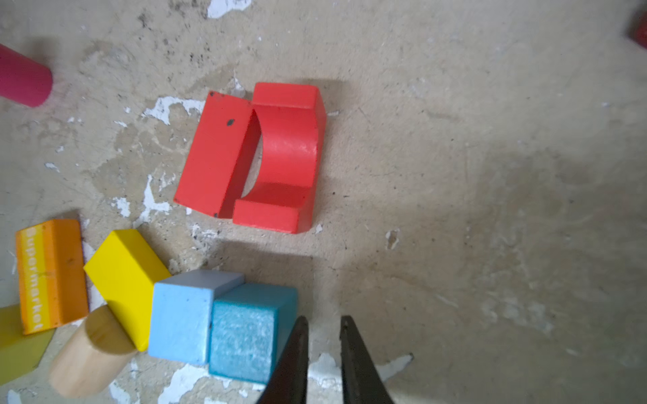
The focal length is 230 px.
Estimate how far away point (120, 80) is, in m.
0.152
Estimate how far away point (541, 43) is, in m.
0.112
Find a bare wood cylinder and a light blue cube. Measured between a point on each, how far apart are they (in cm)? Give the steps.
Bare wood cylinder: pixel (99, 349), depth ≈ 10.8 cm
Light blue cube: pixel (185, 293), depth ≈ 9.9 cm
Gap in the image plane ≈ 5.5 cm
Depth gap = 10.8 − 9.9 = 0.9 cm
Total distance = √(gap in the image plane² + depth gap²) = √(5.5² + 0.9²) = 5.6 cm
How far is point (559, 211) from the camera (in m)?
0.104
